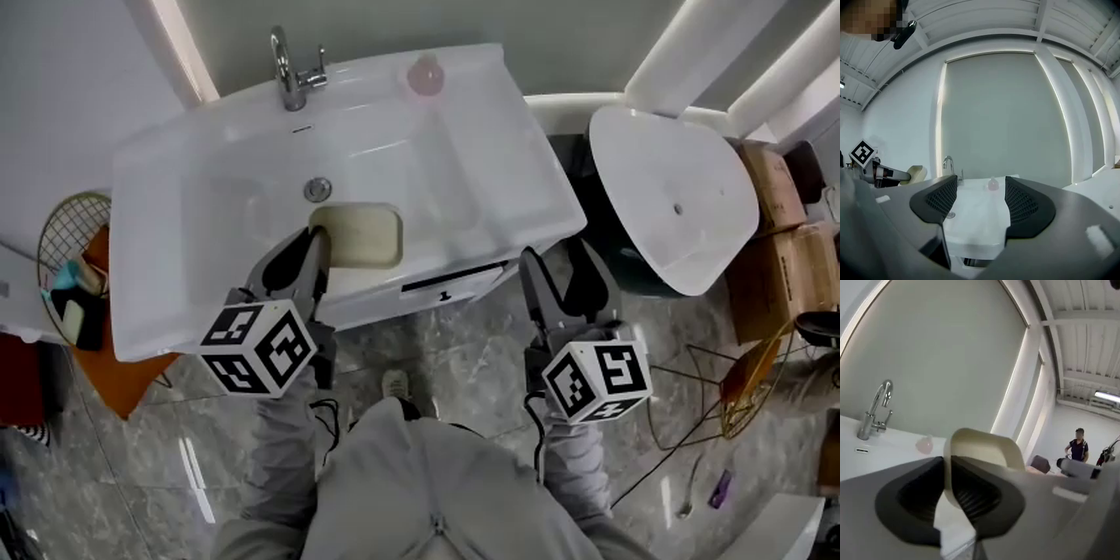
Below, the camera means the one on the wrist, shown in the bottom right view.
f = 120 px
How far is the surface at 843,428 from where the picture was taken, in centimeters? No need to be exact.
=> ~23 centimeters
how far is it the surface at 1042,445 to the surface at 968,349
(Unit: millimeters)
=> ~3492 millimeters
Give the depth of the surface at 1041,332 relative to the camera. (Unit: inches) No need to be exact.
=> ~57 inches
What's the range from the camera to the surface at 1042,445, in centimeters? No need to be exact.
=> ~345 centimeters
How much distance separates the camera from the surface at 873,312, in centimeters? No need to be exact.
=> ~25 centimeters
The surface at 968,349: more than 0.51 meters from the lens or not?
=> yes
